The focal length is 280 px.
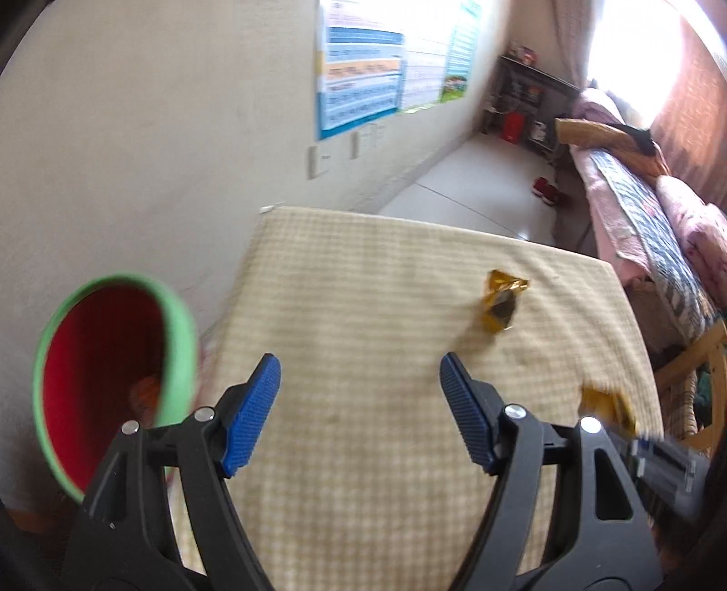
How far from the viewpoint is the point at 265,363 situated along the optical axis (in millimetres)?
103

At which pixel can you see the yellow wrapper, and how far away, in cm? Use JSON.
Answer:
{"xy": [500, 303], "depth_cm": 23.1}

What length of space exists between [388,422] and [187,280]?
18.78 inches

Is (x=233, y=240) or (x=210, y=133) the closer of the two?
(x=210, y=133)

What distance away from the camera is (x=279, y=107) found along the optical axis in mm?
445

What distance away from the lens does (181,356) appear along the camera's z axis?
0.553 feet

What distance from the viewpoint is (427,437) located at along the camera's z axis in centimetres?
18.5

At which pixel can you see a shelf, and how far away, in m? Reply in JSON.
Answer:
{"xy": [523, 105], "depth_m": 1.674}

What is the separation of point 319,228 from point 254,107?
11.91 inches

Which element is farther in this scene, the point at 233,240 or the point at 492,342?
the point at 233,240

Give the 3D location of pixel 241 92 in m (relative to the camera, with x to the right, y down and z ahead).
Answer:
(-0.203, -0.326, 0.358)

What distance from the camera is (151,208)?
1.113 feet

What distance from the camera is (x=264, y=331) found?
22.9 centimetres

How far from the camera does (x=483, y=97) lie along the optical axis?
1.547 meters

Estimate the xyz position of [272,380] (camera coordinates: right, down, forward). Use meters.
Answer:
(-0.036, 0.038, 0.105)

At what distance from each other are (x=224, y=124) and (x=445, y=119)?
118.2 cm

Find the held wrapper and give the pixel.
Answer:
[607,407]

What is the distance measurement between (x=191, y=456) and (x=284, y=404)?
14.9 centimetres

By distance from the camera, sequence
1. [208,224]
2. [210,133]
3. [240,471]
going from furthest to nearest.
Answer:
[208,224] → [210,133] → [240,471]

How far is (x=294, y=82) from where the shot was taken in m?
0.432
